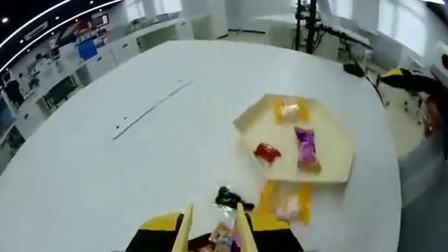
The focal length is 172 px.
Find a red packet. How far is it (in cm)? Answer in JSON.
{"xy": [267, 152], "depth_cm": 24.0}
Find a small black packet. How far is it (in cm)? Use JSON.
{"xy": [227, 194], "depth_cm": 21.6}
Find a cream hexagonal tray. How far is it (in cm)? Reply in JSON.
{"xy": [328, 172], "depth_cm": 21.4}
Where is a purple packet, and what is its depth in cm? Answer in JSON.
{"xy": [306, 146], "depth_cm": 23.1}
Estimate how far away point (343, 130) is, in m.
0.244
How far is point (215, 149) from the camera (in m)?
0.284
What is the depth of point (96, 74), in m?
1.673
